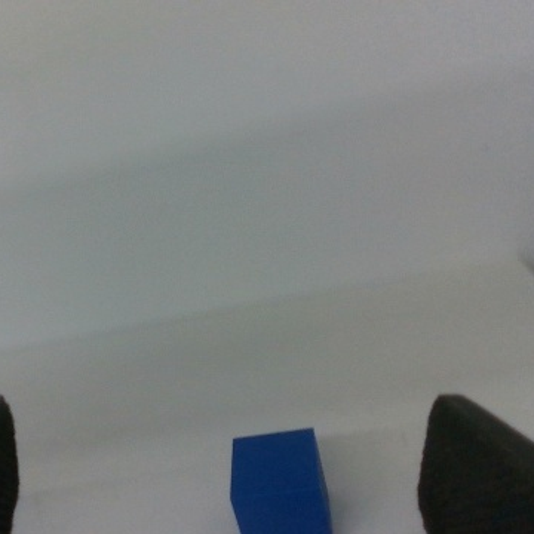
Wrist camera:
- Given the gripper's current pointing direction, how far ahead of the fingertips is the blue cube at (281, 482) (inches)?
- 7.7 inches
